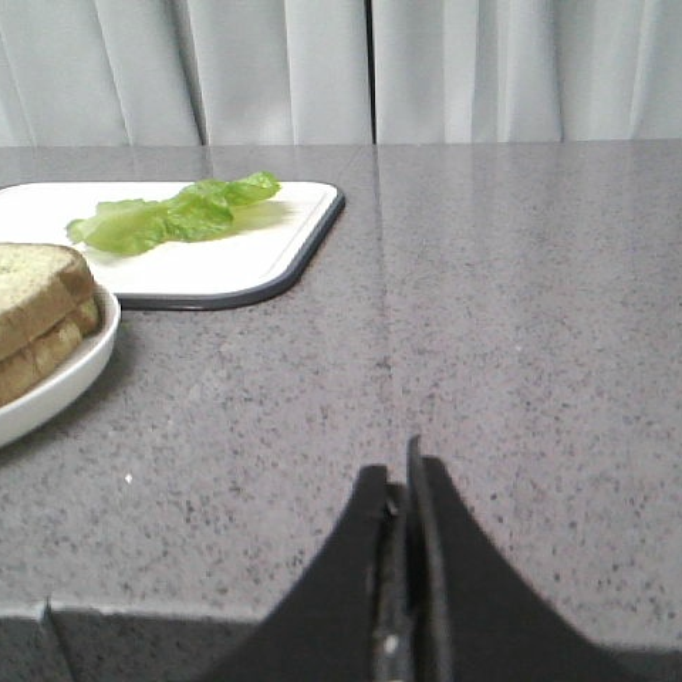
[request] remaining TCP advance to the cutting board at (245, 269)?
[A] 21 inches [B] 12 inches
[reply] [B] 12 inches
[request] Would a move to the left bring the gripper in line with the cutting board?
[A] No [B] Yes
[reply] [B] Yes
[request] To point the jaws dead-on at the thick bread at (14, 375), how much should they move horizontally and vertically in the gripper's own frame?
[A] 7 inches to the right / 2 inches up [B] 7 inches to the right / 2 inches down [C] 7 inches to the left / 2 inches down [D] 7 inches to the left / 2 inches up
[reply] [C] 7 inches to the left / 2 inches down
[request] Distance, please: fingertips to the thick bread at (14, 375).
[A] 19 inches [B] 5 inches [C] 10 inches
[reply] [C] 10 inches
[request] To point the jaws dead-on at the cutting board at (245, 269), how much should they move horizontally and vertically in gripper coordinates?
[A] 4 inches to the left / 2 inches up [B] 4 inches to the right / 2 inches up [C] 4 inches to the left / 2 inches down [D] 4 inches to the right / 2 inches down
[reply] [C] 4 inches to the left / 2 inches down
